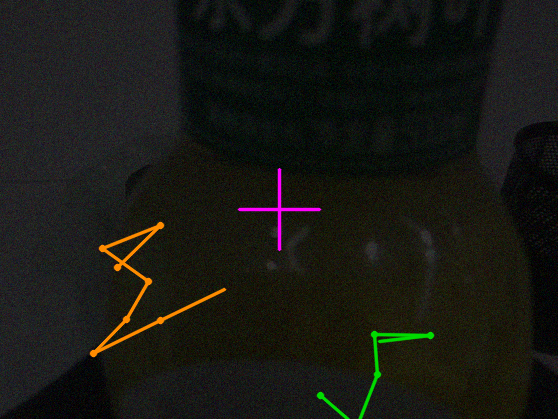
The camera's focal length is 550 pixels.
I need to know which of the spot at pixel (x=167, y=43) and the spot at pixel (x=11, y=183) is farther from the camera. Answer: spot at pixel (x=167, y=43)
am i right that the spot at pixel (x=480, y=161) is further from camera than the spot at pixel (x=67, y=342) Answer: Yes.
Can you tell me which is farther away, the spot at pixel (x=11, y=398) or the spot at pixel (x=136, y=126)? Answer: spot at pixel (x=136, y=126)
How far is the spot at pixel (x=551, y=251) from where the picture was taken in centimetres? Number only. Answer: 27.3
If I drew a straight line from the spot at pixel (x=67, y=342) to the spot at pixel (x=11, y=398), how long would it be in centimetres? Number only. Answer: 3.7
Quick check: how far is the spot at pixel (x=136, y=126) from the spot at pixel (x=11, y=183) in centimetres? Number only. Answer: 11.9
